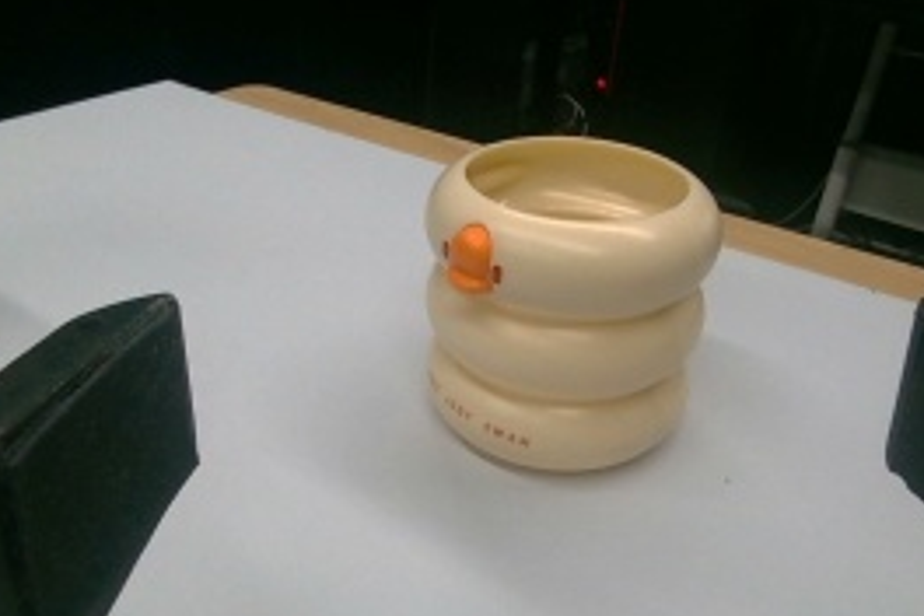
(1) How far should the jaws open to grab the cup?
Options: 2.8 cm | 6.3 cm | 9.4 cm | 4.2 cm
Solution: 9.4 cm
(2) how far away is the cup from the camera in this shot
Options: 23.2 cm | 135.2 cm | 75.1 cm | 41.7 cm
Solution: 23.2 cm
